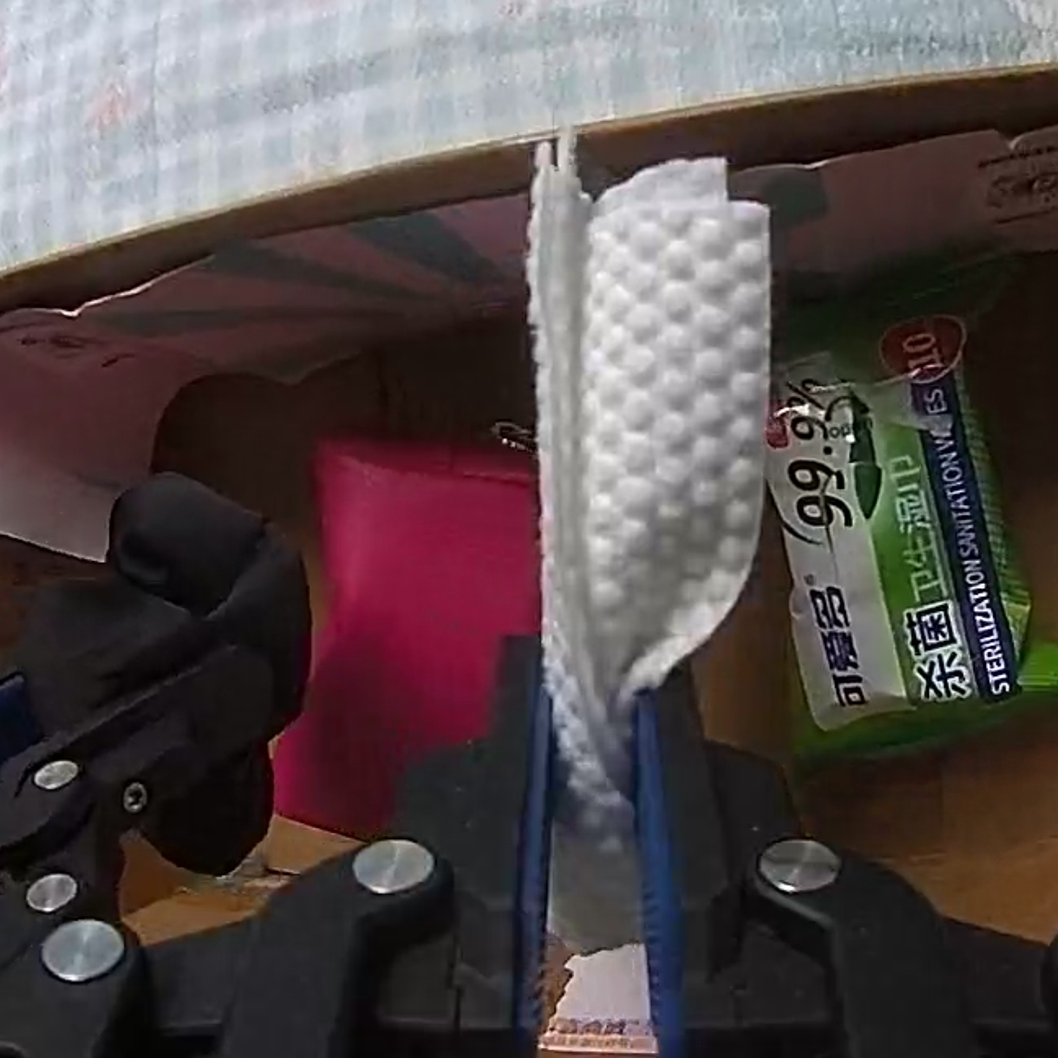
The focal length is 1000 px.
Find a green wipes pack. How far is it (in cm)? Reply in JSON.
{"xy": [910, 610], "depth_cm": 18.6}
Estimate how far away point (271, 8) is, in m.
0.284
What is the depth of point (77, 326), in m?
0.213
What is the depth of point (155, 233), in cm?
17.3
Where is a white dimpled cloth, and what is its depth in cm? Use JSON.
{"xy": [648, 286], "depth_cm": 11.0}
